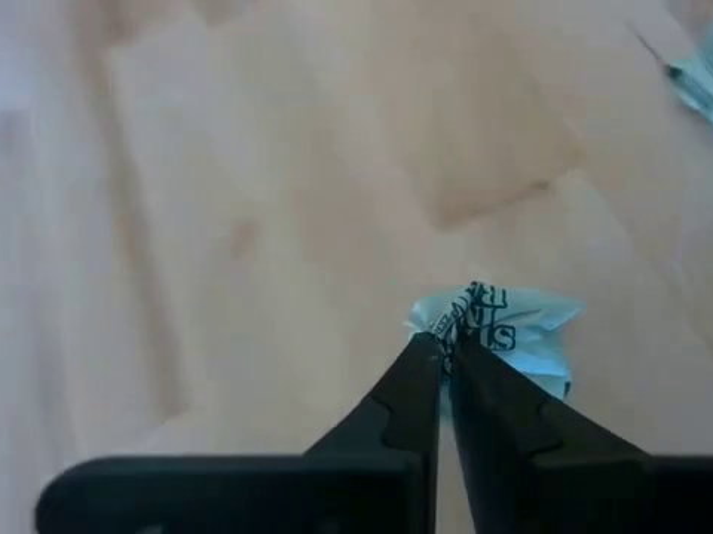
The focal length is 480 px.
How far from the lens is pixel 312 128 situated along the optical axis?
0.16m

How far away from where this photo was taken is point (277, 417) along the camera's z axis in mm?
136

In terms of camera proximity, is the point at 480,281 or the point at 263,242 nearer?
the point at 480,281

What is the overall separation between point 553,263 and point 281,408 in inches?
3.32

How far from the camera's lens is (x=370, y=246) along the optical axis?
14.2 cm

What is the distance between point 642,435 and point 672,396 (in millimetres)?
11

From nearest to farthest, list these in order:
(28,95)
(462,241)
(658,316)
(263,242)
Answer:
1. (658,316)
2. (462,241)
3. (263,242)
4. (28,95)

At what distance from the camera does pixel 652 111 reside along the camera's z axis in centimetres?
12.7

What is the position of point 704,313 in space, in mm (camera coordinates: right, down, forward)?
(84, 11, 108)

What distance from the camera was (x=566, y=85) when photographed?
138 millimetres

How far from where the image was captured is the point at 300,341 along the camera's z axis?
14.0cm

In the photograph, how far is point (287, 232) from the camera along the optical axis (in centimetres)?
15.3

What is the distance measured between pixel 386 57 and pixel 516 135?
5.4 cm

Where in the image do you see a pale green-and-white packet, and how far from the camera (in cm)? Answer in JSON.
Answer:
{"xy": [505, 330], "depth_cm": 11.4}

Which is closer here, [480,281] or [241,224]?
[480,281]

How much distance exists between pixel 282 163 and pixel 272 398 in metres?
0.07

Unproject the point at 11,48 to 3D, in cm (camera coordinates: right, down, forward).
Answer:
(-15.3, -9.8, 22.9)

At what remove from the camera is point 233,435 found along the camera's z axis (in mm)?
138
